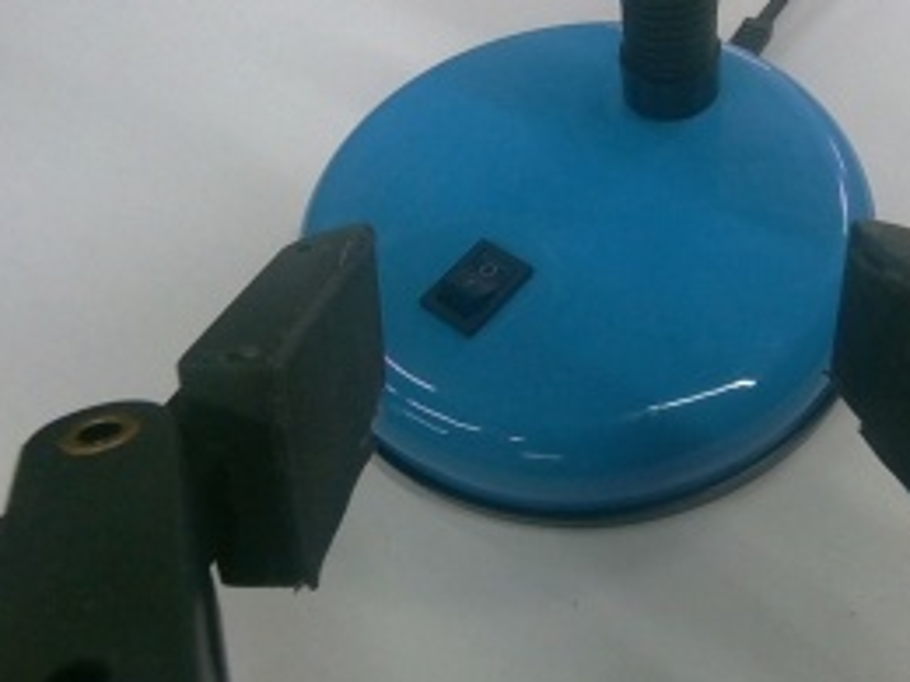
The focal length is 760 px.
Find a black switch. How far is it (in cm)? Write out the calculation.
Pixel: (488, 274)
Edge pixels: (446, 317), (508, 255)
Size in the image = sqrt((508 - 446)^2 + (317 - 255)^2) = 88 px
True size: about 1.9 cm
Depth = focal length * true size / size in the image = 760 * 1.9 / 88 = 16.4 cm
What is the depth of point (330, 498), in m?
0.081
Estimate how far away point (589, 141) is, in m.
0.187
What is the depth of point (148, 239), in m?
0.219
